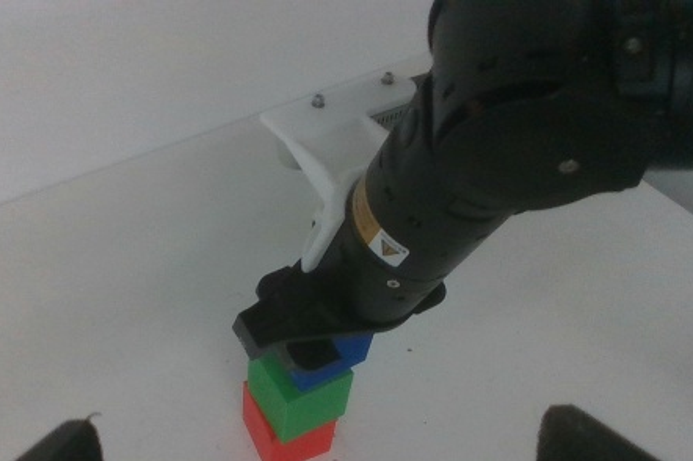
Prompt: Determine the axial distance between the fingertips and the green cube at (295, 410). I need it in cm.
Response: about 28.4 centimetres

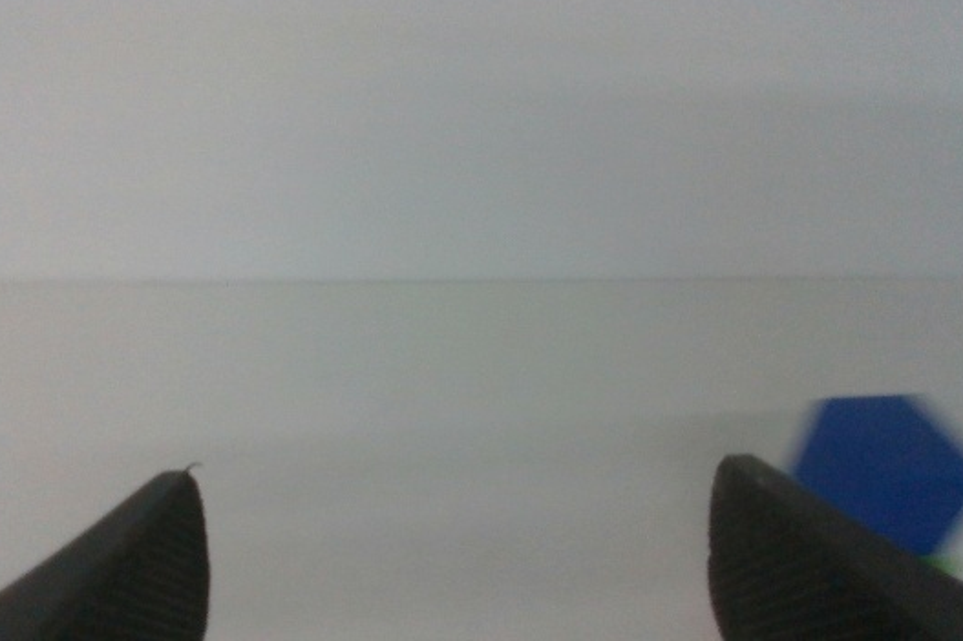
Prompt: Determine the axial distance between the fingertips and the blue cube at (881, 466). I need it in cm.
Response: about 19.0 centimetres

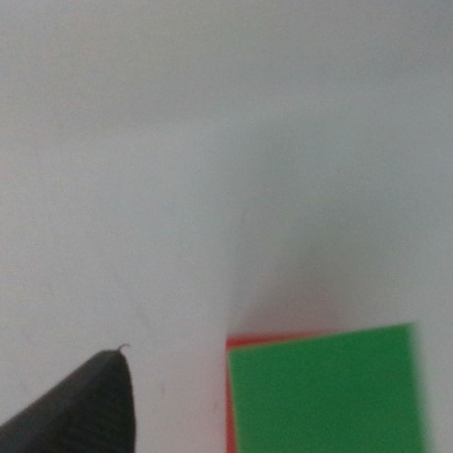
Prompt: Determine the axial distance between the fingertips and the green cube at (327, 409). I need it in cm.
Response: about 3.6 centimetres

